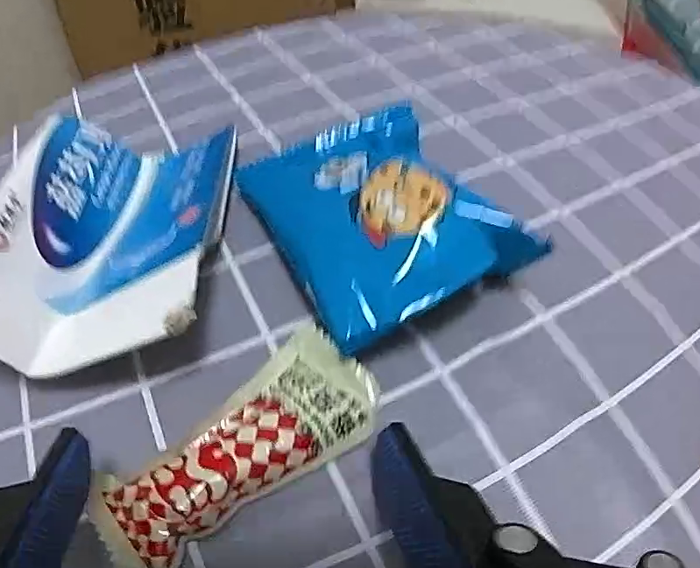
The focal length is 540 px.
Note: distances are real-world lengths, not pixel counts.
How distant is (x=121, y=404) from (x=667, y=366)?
160 millimetres

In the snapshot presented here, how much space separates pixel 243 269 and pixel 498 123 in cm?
13.1

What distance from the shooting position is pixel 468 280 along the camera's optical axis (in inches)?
5.43

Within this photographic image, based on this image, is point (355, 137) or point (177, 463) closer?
point (177, 463)

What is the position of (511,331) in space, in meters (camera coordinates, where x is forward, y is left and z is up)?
(0.152, -0.047, -0.013)

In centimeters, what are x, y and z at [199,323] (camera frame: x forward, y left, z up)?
(15.7, 4.5, -1.2)

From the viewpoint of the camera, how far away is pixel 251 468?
117 mm

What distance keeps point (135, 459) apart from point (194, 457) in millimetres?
22

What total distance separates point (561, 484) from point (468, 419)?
0.030m

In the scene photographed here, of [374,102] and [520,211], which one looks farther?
[374,102]

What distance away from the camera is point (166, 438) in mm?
131

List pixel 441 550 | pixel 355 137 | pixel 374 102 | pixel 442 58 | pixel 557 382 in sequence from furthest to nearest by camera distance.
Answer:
pixel 442 58 > pixel 374 102 > pixel 355 137 > pixel 557 382 > pixel 441 550

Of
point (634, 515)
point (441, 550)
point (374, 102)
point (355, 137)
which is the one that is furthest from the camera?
point (374, 102)

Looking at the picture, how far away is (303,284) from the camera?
153mm

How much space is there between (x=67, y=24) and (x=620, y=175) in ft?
3.213

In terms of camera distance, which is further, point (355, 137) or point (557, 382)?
point (355, 137)

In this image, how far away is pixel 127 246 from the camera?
16.4 centimetres

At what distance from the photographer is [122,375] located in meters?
0.144

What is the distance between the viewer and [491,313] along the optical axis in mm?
156

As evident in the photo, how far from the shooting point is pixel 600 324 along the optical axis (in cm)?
15.3

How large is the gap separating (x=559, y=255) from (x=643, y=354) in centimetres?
4.4

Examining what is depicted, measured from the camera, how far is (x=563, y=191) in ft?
0.633

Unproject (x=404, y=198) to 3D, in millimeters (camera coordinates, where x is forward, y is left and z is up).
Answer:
(151, -16, 24)
